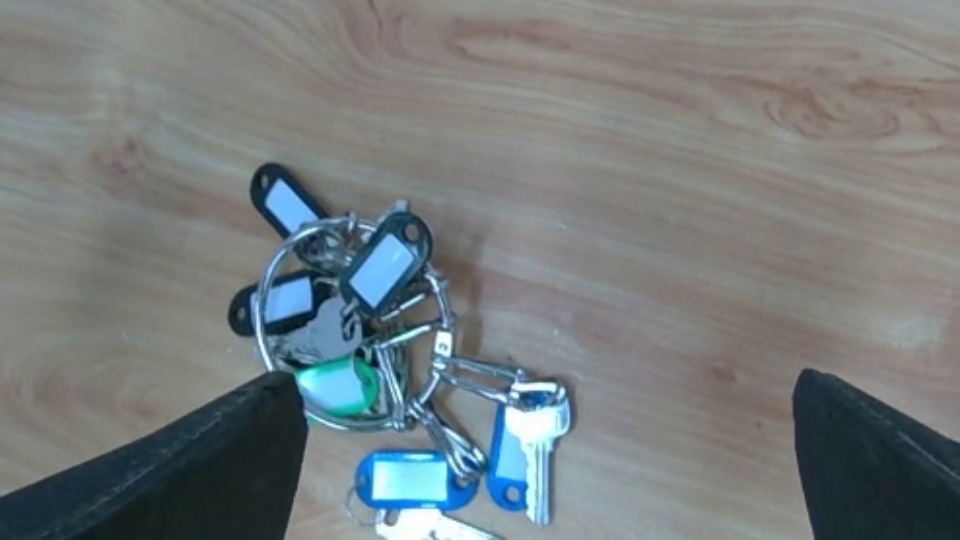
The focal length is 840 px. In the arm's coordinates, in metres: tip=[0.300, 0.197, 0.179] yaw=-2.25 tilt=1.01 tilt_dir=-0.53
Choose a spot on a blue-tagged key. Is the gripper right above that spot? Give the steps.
Blue-tagged key: pixel (405, 478)
Spot straight below the gripper: (643, 390)
Offset right in the image ≈ -0.092 m
Offset up in the image ≈ -0.034 m
Image right, in the arm's axes = (cos(yaw), sin(yaw)) = (cos(-2.25), sin(-2.25)) = (-0.628, -0.778)
Image up, in the arm's axes = (-sin(yaw), cos(yaw)) = (0.778, -0.628)
Move = offset right × image right + offset up × image up = -0.092 × (-0.628, -0.778) + (-0.034) × (0.778, -0.628) = (0.031, 0.093) m
New position = tip + move = (0.300, 0.197) + (0.031, 0.093) = (0.331, 0.290) m
Length of the move = √(0.031² + 0.093²) = 0.098 m
Lined up (within 0.02 m)? 0.098 ≥ 0.02, so no
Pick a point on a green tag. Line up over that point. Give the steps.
Green tag: pixel (342, 381)
Spot straight below the gripper: (643, 390)
Offset right in the image ≈ -0.117 m
Offset up in the image ≈ 0.003 m
Image right, in the arm's axes = (cos(yaw), sin(yaw)) = (cos(-2.25), sin(-2.25)) = (-0.628, -0.778)
Image up, in the arm's axes = (-sin(yaw), cos(yaw)) = (0.778, -0.628)
Move = offset right × image right + offset up × image up = -0.117 × (-0.628, -0.778) + 0.003 × (0.778, -0.628) = (0.076, 0.089) m
New position = tip + move = (0.300, 0.197) + (0.076, 0.089) = (0.376, 0.286) m
Length of the move = √(0.076² + 0.089²) = 0.117 m
Already lined up (within 0.02 m)? 0.117 ≥ 0.02, so no
